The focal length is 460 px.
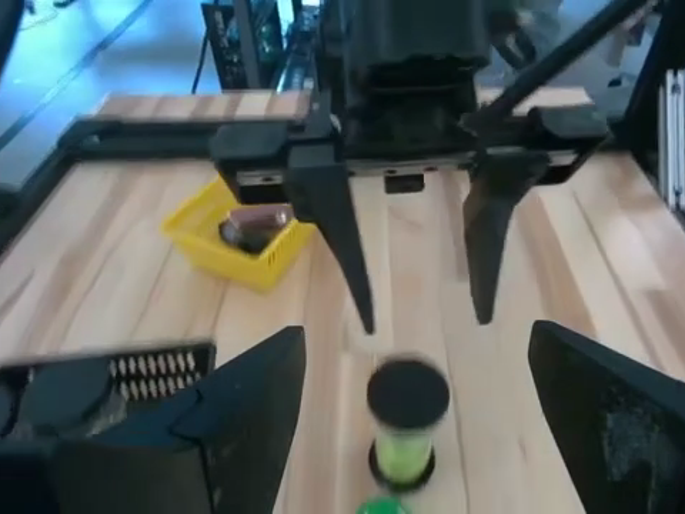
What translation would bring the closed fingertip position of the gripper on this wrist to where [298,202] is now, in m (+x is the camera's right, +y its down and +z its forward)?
(-0.039, -0.046, 0.114)

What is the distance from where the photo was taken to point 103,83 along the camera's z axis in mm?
2791

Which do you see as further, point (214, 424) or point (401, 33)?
point (401, 33)

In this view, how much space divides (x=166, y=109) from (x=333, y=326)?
477 millimetres

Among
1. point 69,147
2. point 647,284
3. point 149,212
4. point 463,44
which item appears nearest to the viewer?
point 463,44

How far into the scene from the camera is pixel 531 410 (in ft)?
1.111

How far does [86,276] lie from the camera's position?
1.563 ft

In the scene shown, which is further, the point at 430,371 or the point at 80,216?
the point at 80,216

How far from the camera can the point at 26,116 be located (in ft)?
8.370

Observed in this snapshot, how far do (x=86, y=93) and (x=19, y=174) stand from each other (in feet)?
2.561

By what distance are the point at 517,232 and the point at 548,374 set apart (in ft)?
1.363

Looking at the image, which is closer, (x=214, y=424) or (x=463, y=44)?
(x=214, y=424)

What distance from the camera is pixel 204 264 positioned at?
1.503 feet

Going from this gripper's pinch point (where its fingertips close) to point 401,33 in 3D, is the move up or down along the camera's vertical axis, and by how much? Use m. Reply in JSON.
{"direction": "up", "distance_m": 0.096}

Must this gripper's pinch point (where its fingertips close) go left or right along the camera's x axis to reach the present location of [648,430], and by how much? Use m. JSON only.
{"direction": "right", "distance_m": 0.025}

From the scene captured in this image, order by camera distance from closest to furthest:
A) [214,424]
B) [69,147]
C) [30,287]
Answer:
[214,424]
[30,287]
[69,147]

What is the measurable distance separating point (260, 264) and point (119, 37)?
11.697 ft

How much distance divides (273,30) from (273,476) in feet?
8.468

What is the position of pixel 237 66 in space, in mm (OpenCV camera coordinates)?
(-504, -926, 2298)

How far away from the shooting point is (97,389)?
0.871ft

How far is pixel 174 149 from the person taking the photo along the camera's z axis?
0.612 meters

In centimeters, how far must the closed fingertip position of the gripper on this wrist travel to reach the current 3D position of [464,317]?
31.3

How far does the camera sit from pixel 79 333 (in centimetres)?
42.5

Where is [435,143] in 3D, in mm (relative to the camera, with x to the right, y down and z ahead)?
(44, -53, 212)

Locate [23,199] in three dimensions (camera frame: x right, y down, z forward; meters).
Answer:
(-0.354, -0.064, 0.543)

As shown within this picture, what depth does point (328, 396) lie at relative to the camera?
0.362 m

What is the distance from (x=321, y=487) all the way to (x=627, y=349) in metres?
0.272
